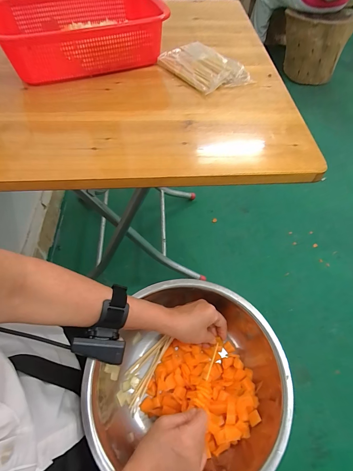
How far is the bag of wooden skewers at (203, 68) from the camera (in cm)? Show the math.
Edges: (158, 58), (250, 80)
True size ≈ 18.8 cm
Apparent size = √((250 - 158)² + (80 - 58)²) = 95 px
Focal length ≈ 260 px
Distance = focal length × true size / apparent size = 260 × 18.8 / 95 = 51.5 cm
